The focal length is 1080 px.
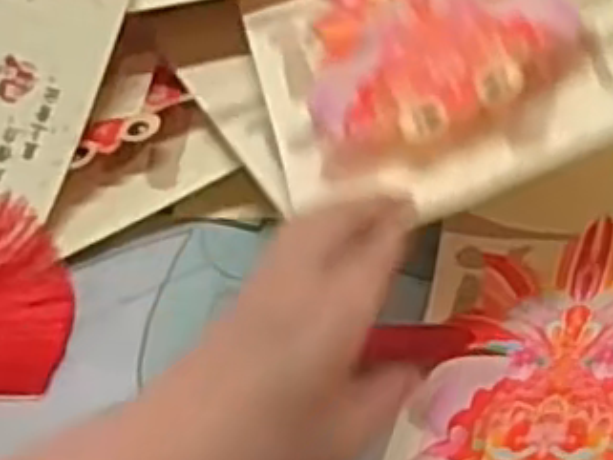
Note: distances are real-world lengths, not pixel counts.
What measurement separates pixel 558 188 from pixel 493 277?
2.31 inches

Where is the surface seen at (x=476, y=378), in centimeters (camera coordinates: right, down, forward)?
(7.4, 6.5, 47.1)

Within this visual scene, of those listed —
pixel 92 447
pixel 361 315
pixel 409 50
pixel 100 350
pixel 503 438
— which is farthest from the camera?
pixel 100 350

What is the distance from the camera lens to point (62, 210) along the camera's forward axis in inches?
23.42

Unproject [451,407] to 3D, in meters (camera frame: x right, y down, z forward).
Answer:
(0.064, 0.078, 0.475)

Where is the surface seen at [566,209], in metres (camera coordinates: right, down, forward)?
(0.127, -0.010, 0.520)

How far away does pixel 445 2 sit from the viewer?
511 millimetres

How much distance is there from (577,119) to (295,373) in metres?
0.167

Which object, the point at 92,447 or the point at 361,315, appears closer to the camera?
the point at 92,447

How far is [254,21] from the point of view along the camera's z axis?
588 mm

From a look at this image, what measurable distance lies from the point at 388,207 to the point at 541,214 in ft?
0.425

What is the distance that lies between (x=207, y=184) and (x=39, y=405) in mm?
138

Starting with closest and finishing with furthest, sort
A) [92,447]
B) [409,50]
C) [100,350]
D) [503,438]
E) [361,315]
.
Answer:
1. [92,447]
2. [361,315]
3. [503,438]
4. [409,50]
5. [100,350]

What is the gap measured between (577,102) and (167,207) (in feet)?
0.793

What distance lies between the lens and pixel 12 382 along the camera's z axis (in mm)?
554

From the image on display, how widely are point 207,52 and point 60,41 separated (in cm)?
8.5

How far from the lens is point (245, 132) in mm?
578

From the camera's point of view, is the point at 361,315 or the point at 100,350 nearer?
the point at 361,315

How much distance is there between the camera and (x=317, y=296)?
0.390 metres

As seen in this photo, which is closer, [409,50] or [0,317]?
[409,50]

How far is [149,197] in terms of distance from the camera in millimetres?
600

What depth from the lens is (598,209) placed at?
508 mm

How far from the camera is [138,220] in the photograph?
0.595 meters
